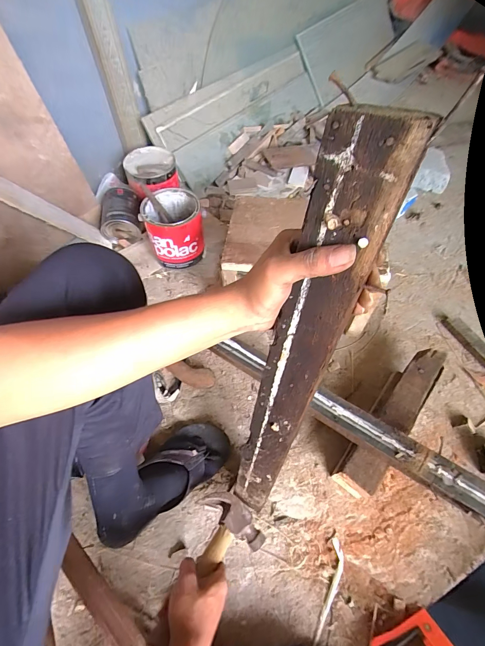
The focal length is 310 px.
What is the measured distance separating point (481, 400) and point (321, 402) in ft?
1.245

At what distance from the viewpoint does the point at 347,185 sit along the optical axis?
0.677ft

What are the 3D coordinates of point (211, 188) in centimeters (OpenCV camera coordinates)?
(-10.9, -47.1, 109.5)

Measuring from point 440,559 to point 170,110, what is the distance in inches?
52.79

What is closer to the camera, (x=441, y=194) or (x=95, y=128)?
(x=95, y=128)

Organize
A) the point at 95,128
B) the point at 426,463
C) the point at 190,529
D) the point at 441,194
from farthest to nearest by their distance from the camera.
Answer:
the point at 441,194 > the point at 95,128 > the point at 190,529 > the point at 426,463

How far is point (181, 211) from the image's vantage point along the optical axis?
89.2 centimetres

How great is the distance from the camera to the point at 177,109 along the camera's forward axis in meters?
1.042

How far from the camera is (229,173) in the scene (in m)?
1.133

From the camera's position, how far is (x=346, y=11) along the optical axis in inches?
59.47

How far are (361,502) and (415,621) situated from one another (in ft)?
0.545

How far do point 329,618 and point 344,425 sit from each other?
0.305 m

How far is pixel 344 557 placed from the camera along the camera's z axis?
21.27 inches

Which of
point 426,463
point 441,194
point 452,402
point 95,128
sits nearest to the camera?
point 426,463

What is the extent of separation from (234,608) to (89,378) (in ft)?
1.675

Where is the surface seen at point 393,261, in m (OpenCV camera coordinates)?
(0.437, -0.177, 0.902)

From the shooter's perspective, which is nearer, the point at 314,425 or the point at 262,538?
the point at 262,538

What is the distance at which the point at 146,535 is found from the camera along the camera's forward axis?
0.577 metres

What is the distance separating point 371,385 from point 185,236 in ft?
1.872

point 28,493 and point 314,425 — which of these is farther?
point 314,425

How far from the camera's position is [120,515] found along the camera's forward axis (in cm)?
49.2

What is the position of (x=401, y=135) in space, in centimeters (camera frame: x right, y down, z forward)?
(9.1, -10.7, 17.8)

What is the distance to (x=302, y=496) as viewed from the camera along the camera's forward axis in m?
0.577
